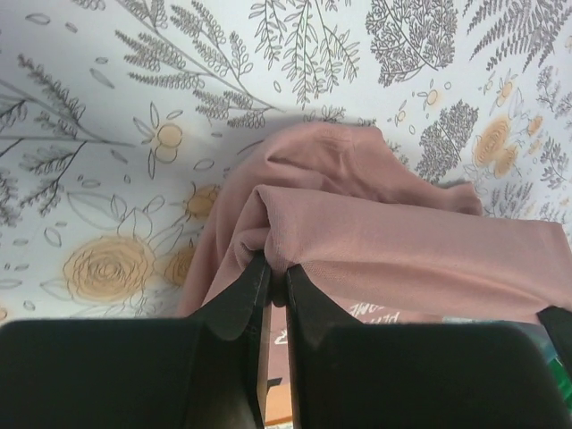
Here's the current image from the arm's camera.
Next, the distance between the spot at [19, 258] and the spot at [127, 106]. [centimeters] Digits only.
7.8

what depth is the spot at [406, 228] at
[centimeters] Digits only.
18.1

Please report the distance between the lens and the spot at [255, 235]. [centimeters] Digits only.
13.9

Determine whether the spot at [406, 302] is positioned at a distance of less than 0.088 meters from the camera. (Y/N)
N

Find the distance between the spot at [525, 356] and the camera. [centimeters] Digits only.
3.2

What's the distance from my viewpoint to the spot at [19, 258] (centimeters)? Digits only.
14.4

